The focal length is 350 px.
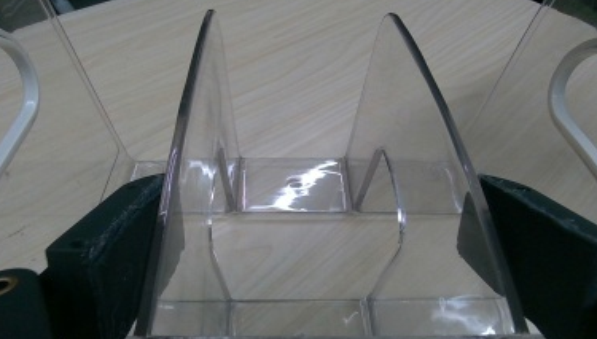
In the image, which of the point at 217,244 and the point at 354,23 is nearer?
the point at 217,244

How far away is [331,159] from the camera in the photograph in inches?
10.36

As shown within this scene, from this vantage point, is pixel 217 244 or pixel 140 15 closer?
pixel 217 244

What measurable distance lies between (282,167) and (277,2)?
24.8cm

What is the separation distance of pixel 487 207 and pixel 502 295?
2.0 centimetres

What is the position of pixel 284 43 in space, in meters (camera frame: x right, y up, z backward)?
(-0.015, 0.130, -0.356)

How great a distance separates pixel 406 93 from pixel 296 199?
0.366ft

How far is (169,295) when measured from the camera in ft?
0.261

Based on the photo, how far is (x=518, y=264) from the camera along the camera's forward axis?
0.081 m

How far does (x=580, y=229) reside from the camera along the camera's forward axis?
0.068 metres

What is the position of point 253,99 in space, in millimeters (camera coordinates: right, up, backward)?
(-39, 61, -302)

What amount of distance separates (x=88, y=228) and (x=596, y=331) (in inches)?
3.84

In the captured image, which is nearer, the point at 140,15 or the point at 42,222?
the point at 42,222

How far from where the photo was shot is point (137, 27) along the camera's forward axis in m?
0.366

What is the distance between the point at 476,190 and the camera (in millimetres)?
89

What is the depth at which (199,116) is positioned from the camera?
0.393ft

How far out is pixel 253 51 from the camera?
34.5cm

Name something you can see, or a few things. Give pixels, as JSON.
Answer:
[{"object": "clear acrylic organizer", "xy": [295, 180]}]
